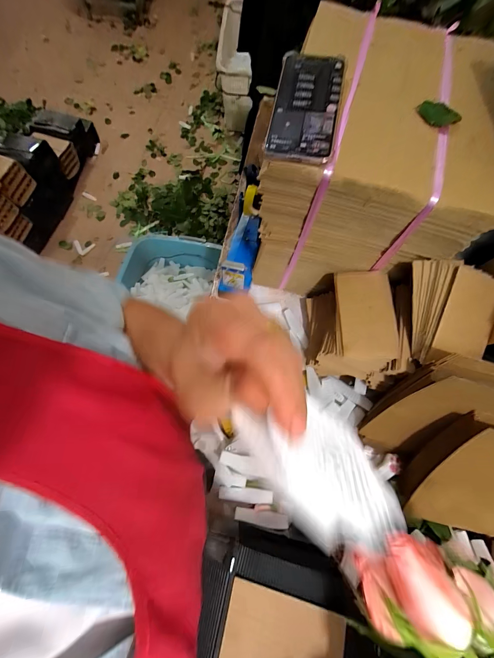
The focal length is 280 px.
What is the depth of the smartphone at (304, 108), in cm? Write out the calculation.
Edges: (312, 55), (295, 161)
True span across the view: about 12.4 cm
Span in pixels = sqrt((312 - 295)^2 + (161 - 55)^2) = 107 px
Distance = focal length * true span / span in pixels = 280 * 12.4 / 107 = 32.4 cm
